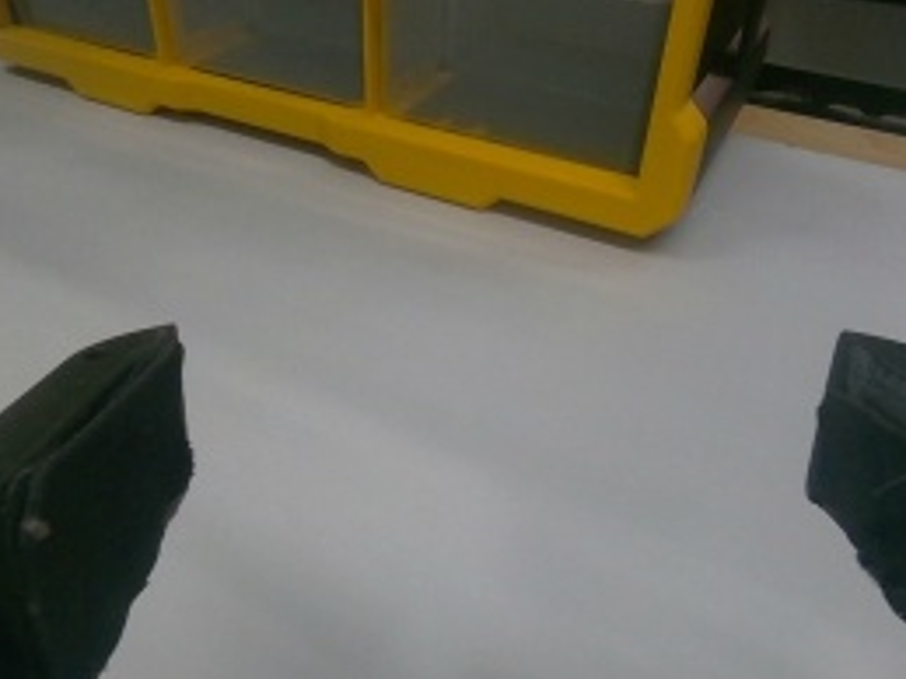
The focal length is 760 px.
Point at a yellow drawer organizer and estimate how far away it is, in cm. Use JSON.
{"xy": [508, 50], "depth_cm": 28.3}
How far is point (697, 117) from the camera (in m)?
0.258
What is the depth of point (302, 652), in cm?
16.5
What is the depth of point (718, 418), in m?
0.223
